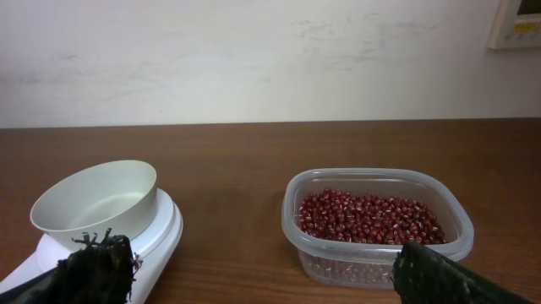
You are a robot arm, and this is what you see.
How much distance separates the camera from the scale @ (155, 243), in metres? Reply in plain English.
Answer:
Close to 0.287 m.
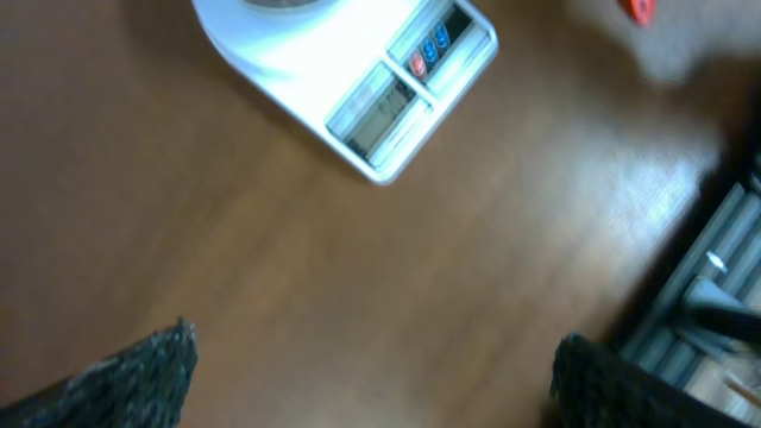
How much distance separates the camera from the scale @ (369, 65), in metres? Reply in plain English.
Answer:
Close to 0.293 m.
